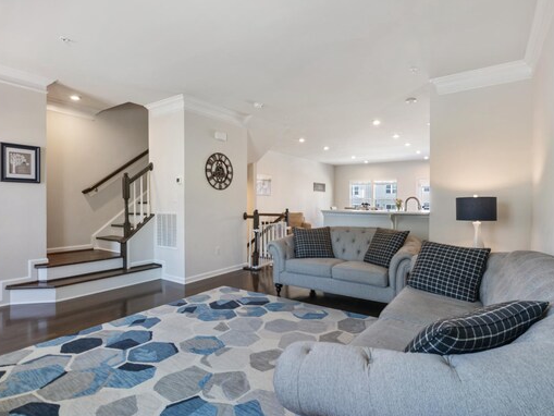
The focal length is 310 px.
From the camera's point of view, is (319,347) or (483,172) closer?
(319,347)

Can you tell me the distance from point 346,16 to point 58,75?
11.5 ft

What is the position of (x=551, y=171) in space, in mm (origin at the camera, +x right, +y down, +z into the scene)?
(2258, -302, 2534)

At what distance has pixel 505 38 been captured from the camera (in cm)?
294

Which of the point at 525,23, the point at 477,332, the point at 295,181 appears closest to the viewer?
the point at 477,332

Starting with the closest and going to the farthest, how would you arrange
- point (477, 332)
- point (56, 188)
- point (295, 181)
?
1. point (477, 332)
2. point (56, 188)
3. point (295, 181)

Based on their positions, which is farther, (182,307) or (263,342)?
(182,307)

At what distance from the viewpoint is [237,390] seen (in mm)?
2085

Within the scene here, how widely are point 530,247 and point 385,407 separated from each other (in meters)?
3.47

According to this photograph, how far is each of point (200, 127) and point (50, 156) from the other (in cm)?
254

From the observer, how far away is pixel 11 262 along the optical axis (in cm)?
383

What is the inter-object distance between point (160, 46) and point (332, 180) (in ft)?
35.0

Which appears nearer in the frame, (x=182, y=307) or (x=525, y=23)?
(x=525, y=23)

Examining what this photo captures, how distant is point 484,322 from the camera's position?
1096mm

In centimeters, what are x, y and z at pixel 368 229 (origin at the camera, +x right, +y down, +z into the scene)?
(126, 29, 430)

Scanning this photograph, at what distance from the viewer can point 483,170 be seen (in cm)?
374

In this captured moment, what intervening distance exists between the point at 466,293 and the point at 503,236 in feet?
5.47

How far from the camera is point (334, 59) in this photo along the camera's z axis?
134 inches

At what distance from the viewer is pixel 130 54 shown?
131 inches

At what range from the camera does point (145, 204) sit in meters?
5.71

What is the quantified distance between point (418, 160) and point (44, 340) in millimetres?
11584

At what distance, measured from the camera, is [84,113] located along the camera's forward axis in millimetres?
5527

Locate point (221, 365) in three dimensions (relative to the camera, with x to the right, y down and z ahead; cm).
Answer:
(-42, 119, 240)
